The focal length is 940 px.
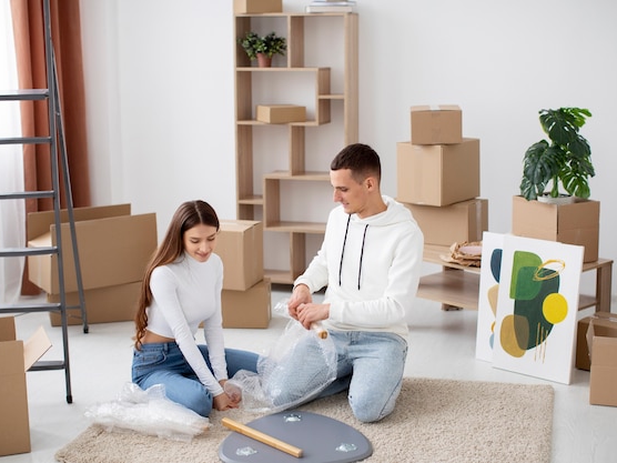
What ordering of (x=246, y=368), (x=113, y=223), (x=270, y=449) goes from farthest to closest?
(x=113, y=223)
(x=246, y=368)
(x=270, y=449)

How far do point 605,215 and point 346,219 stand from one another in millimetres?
1905

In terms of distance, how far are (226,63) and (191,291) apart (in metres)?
2.23

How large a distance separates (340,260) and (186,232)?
571 millimetres

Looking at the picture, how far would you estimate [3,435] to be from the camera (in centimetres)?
299

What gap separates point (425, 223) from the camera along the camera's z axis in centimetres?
455

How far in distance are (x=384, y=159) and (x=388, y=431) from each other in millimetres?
2229

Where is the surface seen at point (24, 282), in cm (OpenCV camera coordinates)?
(-148, 27, 492)

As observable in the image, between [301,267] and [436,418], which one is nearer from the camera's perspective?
[436,418]

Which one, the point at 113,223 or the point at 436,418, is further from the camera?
the point at 113,223

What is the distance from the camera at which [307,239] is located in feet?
17.3

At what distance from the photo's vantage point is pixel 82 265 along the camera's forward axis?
4.34m

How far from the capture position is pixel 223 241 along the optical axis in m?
4.33

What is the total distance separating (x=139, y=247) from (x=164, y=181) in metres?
1.02

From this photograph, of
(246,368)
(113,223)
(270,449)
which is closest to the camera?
(270,449)

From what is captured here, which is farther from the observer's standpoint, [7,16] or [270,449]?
[7,16]

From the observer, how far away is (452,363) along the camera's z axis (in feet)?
12.7

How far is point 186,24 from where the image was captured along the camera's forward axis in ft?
17.2

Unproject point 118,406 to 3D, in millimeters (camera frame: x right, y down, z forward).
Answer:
(-645, 594, 3188)

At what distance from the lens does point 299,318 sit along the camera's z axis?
10.8ft

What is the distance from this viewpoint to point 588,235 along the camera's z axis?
13.0ft

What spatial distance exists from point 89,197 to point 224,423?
98.4 inches

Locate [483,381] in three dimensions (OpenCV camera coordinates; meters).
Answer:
(0.68, 0.58, 3.63)
